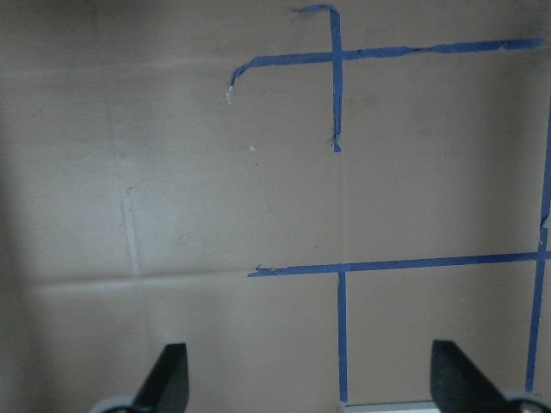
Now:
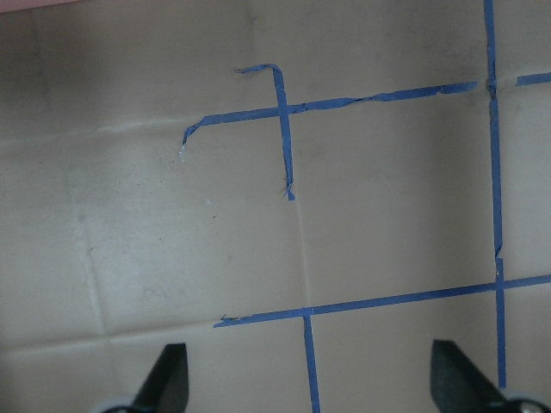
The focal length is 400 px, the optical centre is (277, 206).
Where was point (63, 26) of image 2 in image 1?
out of view
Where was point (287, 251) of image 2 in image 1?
[328, 205]
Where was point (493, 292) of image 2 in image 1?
[534, 261]
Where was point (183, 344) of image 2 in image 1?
[216, 291]
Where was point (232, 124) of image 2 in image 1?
[282, 67]
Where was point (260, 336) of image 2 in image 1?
[293, 289]
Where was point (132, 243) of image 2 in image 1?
[171, 185]
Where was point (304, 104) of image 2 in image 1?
[360, 50]
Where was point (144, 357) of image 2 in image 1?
[176, 301]
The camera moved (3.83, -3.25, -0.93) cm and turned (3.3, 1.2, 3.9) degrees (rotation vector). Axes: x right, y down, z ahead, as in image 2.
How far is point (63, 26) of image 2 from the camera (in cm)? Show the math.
In image 1: out of view, so can't triangulate
Depth by eye ≈ 42.9 cm
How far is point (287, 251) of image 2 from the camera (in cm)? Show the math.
In image 1: (328, 205)
Lens distortion: small
With the camera's turn undone = (328, 205) rotated by (-3.3, -1.2, -3.9) degrees = (320, 225)
Disparity in x = 320 − 287 = 33 px
Pixels from centre = 320 − 277 = 43 px
Depth = (focal length × move right − pixels from centre × move ahead) ÷ disparity = (400 × 3.83 − 43 × (-0.93)) ÷ 33 = (1532 − (-39.99)) ÷ 33 = 1571.99 ÷ 33 = 47.6 cm
